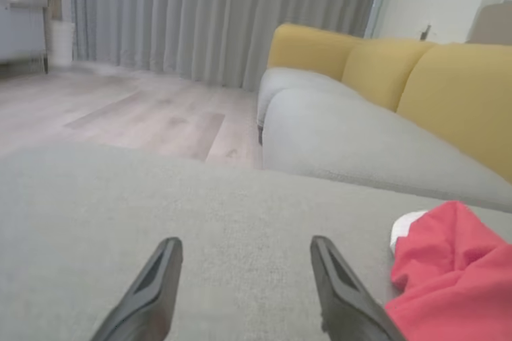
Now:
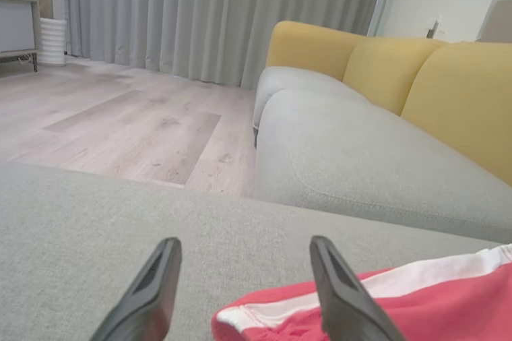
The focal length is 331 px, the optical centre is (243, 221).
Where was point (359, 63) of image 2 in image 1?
[356, 63]
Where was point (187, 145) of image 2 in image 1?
[196, 141]
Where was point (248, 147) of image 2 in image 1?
[253, 143]
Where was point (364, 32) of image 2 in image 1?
[361, 34]
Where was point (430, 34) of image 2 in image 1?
[423, 36]
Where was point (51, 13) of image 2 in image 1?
[60, 16]
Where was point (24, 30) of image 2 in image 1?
[36, 34]
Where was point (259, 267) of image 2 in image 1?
[289, 204]
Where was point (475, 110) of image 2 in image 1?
[461, 105]
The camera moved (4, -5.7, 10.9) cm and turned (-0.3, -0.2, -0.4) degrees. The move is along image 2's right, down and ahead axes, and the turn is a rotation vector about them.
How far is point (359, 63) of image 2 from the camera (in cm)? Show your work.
In image 1: (356, 63)
Lens distortion: small
Corrected for the turn = (356, 63) rotated by (0.3, 0.2, 0.4) degrees = (359, 61)
Parallax in y = 61 − 63 = -2 px, too small to triangulate
Estimated depth ≈ 223.5 cm
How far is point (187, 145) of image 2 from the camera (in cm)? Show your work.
In image 1: (196, 141)
Lens distortion: small
Corrected for the turn = (196, 141) rotated by (0.3, 0.2, 0.4) degrees = (198, 139)
Parallax in x = 198 − 187 = 11 px
Pixels from centre = 198 − 243 = -45 px
Depth = (focal length × move right − pixels from centre × move ahead) / parallax = (331 × 4 − (-45) × 10.9) / 11 = (1324 − (-490.5)) / 11 = 1814.5 / 11 = 165.0 cm
